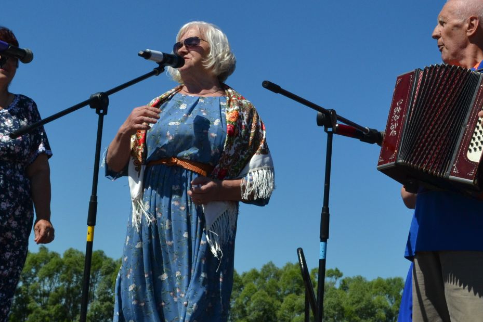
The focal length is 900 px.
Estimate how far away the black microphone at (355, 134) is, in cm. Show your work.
Opposite edges: (334, 128), (382, 138)
Real size parallel to the image plane ≈ 16.2 cm
Size in pixels = sqrt((382 - 334)^2 + (138 - 128)^2) = 49 px
Distance = focal length * real size / size in pixels = 900 * 16.2 / 49 = 297.6 cm
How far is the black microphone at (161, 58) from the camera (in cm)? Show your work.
Opposite edges: (137, 54), (184, 62)
Real size parallel to the image plane ≈ 16.0 cm
Size in pixels = sqrt((184 - 137)^2 + (62 - 54)^2) = 48 px
Distance = focal length * real size / size in pixels = 900 * 16.0 / 48 = 300.0 cm
